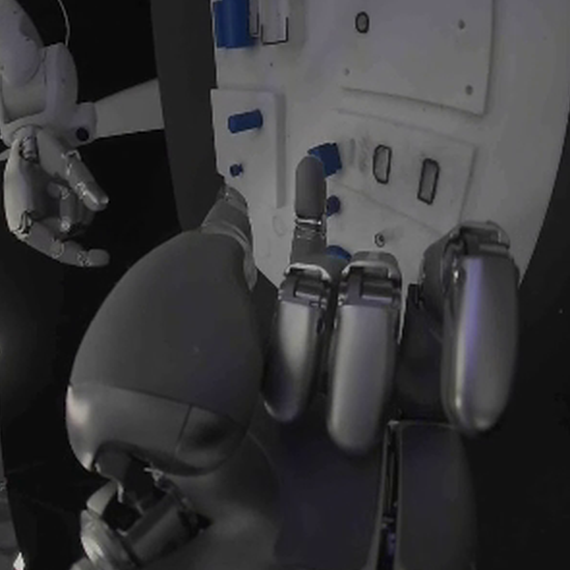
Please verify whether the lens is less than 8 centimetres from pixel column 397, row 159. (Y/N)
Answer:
N
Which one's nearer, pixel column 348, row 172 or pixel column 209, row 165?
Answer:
Pixel column 348, row 172
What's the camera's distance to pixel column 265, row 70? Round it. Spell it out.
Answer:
Twenty-four centimetres
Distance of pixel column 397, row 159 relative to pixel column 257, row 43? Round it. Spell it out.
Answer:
Nineteen centimetres
